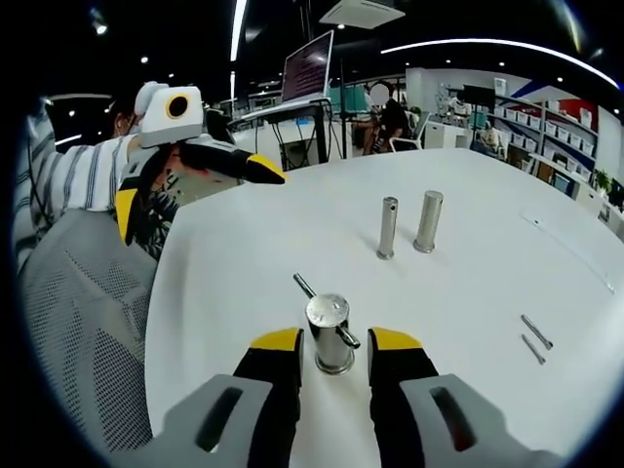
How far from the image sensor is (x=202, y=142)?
18.2 cm

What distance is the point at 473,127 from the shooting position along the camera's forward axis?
2552 millimetres

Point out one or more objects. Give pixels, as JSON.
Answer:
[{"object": "fitted cotter", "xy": [304, 288]}]

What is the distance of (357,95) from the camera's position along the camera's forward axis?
1449 millimetres

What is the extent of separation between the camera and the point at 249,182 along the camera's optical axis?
440mm

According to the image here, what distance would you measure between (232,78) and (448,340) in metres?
5.75

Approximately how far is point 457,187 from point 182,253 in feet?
1.63

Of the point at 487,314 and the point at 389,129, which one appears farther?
the point at 389,129

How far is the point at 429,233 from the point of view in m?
0.19

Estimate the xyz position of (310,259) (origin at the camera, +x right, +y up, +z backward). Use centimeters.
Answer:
(-1.5, -2.2, -21.0)

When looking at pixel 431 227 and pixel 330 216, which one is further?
pixel 330 216

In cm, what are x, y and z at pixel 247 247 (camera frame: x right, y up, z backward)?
(-9.4, -1.1, -23.7)

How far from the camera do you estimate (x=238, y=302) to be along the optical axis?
0.549ft

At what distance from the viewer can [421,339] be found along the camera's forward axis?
12.5cm

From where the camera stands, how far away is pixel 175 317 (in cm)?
15.0

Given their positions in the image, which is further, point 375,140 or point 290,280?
point 375,140

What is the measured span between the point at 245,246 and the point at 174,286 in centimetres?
10.3

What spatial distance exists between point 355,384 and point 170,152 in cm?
27.3
